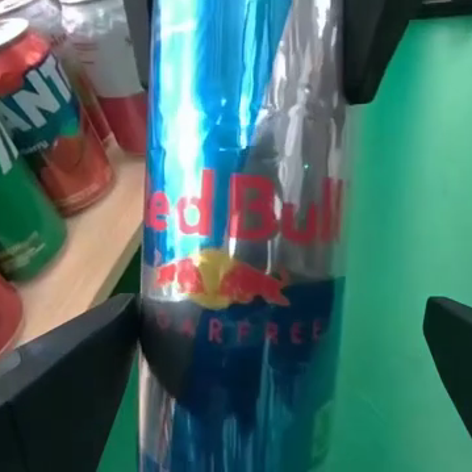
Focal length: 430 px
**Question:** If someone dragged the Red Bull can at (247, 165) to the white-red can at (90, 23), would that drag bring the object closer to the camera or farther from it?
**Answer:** Farther

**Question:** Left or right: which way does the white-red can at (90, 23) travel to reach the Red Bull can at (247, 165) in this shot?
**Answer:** Right

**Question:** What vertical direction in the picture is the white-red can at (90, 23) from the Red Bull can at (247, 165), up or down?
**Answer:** Up

